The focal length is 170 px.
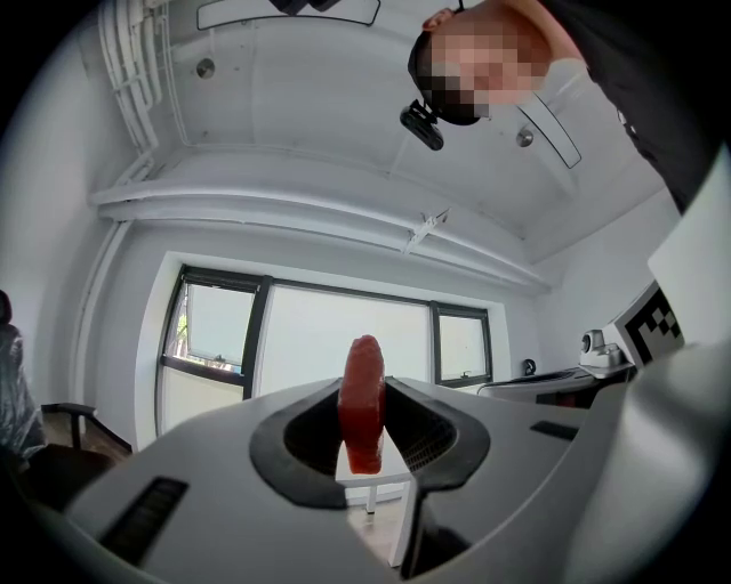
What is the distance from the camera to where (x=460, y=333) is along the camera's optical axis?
1.803 metres

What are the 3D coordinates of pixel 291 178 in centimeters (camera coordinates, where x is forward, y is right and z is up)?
(134.6, -68.6, 105.6)

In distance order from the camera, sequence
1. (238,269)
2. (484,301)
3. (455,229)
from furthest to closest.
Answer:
(484,301)
(238,269)
(455,229)

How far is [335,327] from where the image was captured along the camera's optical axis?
4.876 feet

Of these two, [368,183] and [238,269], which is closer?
[238,269]

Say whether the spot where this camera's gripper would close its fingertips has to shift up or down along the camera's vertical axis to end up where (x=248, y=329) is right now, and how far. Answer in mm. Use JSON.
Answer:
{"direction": "down", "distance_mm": 233}

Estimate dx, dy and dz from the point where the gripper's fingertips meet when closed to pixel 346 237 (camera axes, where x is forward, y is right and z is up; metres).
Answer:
(1.152, -0.157, 0.471)

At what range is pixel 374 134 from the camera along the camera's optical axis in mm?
1341

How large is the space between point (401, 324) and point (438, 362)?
0.529 metres

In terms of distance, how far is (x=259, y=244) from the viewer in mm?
1179

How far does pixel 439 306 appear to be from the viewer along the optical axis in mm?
1769

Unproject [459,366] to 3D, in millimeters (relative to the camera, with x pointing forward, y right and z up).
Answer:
(1676, 1022, -812)

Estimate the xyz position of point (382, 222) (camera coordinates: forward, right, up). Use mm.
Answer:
(1137, 107, 483)

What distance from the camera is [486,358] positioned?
1.787 metres

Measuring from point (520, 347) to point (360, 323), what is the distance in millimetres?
1961

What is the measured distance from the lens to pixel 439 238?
1.251 metres

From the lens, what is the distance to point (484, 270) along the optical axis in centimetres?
147.2

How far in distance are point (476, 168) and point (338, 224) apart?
5.876 ft

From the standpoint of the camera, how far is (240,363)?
123.4 centimetres

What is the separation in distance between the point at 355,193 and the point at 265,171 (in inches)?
35.27

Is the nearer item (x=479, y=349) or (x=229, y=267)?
(x=229, y=267)

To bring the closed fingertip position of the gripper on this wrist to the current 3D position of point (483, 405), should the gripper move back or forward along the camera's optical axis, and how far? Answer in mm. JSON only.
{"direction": "back", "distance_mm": 51}

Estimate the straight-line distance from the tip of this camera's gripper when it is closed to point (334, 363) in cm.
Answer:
141.9

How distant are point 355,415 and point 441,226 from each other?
1.237 m

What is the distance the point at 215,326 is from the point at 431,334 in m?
2.064

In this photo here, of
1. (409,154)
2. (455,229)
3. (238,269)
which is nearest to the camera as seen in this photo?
(455,229)

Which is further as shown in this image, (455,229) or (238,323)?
(238,323)
